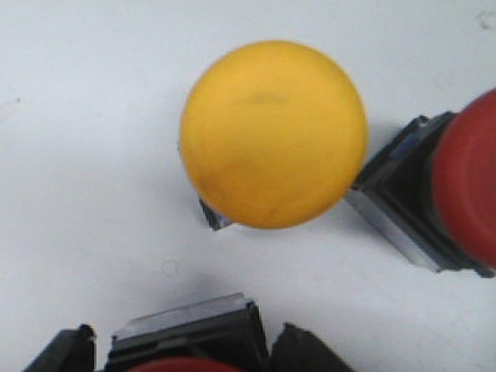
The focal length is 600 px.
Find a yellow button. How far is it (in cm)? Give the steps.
Position in the image: (274, 129)
Opposite edges: (184, 164), (361, 105)
Size in the image = sqrt((361 - 184)^2 + (164 - 105)^2) = 187 px
Actual size ≈ 3.8 cm
Depth = focal length * actual size / size in the image = 600 * 3.8 / 187 = 12.2 cm
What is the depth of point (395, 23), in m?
0.19
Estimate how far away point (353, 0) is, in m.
0.19
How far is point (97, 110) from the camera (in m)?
0.20
